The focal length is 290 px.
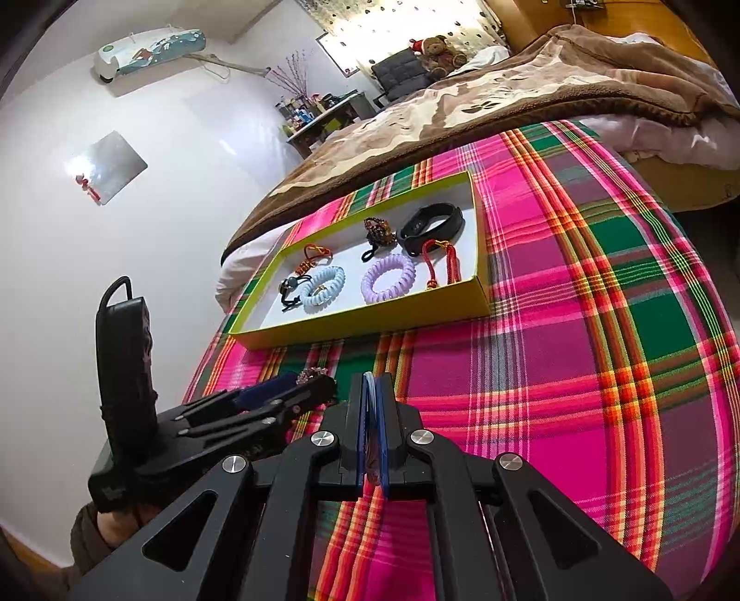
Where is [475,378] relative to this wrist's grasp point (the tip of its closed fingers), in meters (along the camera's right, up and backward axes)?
(0.059, -0.002, -0.019)

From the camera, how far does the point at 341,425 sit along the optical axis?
0.088 m

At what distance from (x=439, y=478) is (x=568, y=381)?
0.325ft

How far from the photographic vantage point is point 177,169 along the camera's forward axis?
1.313 m

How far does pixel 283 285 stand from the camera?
34.7 centimetres

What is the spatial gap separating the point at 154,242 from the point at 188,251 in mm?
225

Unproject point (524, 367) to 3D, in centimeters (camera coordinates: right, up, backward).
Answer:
(8.4, -3.1, -13.4)

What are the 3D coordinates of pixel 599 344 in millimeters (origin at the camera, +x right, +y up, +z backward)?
(122, -18, -112)

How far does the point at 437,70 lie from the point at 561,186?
2361 mm

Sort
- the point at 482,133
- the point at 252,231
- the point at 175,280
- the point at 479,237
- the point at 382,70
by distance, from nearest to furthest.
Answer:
the point at 479,237
the point at 482,133
the point at 252,231
the point at 175,280
the point at 382,70

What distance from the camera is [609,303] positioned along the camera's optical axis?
0.119 meters

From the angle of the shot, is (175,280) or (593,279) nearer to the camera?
(593,279)

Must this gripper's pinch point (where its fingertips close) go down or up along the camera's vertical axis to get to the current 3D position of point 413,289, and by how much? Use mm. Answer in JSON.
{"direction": "up", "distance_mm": 53}

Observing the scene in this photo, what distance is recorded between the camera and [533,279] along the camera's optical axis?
0.162m

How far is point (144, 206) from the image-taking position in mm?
1126

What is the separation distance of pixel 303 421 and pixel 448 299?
5.42 inches

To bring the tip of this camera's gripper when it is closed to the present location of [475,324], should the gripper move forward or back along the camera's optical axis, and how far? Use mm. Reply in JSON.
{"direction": "forward", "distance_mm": 41}

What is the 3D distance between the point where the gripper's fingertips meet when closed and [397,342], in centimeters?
7.4

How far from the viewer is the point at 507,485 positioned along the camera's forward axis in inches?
2.13

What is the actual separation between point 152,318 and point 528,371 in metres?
1.534

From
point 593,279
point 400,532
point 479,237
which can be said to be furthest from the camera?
point 479,237

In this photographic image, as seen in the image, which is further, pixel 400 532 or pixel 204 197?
pixel 204 197

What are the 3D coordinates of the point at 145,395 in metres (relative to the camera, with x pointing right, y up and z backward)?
(-0.110, -0.042, -0.105)

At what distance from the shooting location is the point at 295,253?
0.380m

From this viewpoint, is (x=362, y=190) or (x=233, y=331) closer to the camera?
(x=233, y=331)

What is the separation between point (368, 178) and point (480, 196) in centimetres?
37.5

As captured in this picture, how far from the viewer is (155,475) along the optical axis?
0.084 metres
